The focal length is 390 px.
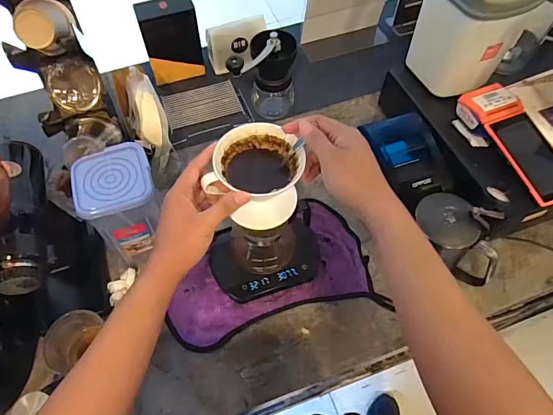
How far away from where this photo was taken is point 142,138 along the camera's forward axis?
727 millimetres

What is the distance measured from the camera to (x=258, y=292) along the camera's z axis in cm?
62.8

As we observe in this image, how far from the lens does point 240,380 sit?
574mm

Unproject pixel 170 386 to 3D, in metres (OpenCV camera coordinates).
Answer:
(-0.155, 0.262, 0.569)

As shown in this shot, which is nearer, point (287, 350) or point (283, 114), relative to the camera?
point (287, 350)

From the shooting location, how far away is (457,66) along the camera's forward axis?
687mm

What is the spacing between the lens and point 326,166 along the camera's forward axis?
441mm

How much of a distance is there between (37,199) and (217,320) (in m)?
0.318

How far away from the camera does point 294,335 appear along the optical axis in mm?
611

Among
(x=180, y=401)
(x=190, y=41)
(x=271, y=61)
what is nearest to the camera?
(x=180, y=401)

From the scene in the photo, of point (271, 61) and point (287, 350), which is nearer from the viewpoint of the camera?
point (287, 350)

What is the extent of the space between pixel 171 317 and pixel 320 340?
9.24 inches

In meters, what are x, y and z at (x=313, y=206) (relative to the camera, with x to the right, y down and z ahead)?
(0.067, -0.002, 0.725)

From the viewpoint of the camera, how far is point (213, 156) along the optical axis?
0.487 m

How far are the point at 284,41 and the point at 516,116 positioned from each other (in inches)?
16.22

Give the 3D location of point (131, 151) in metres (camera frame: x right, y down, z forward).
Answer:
(-0.206, -0.079, 0.549)

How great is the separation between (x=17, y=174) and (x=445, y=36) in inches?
27.19

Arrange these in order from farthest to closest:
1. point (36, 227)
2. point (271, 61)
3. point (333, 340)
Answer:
1. point (271, 61)
2. point (333, 340)
3. point (36, 227)

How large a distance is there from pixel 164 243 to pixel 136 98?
40.8 centimetres

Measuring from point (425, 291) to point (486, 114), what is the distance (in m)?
0.404

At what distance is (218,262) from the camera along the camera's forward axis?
25.41 inches

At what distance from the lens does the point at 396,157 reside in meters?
0.719

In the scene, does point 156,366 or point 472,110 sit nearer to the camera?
point 156,366
